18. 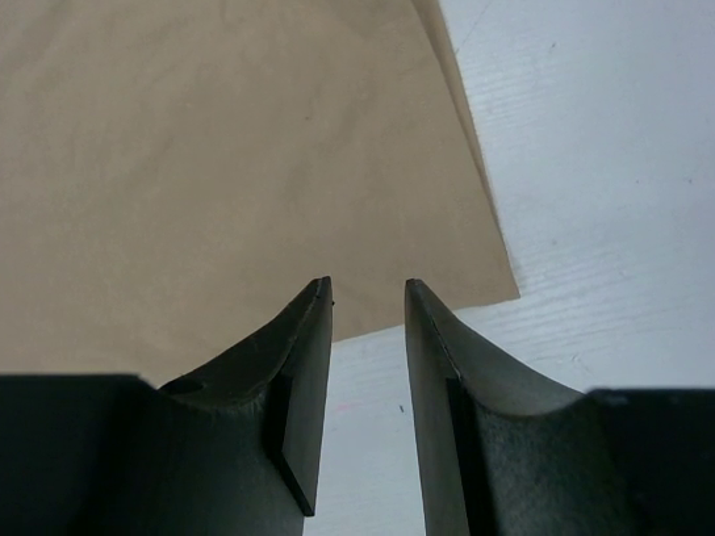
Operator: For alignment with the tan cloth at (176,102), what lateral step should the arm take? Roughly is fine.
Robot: Left: 0.11 m
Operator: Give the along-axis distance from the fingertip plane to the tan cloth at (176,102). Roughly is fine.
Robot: 0.15 m
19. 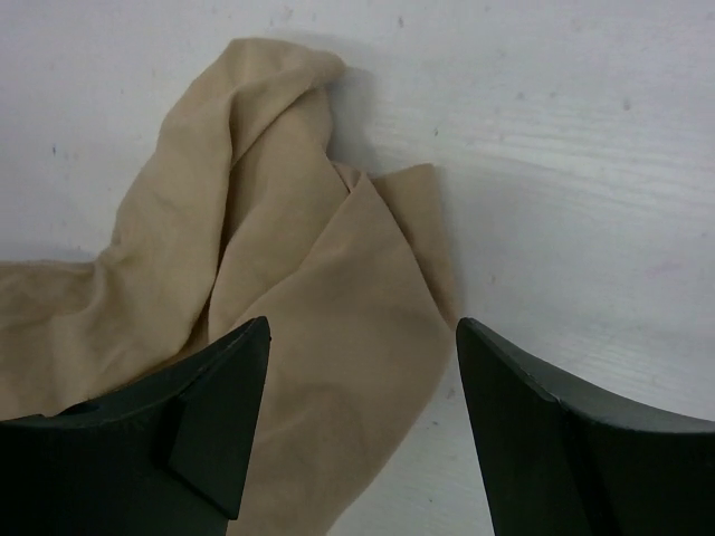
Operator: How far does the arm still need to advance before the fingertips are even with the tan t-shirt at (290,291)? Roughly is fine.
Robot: 0.05 m
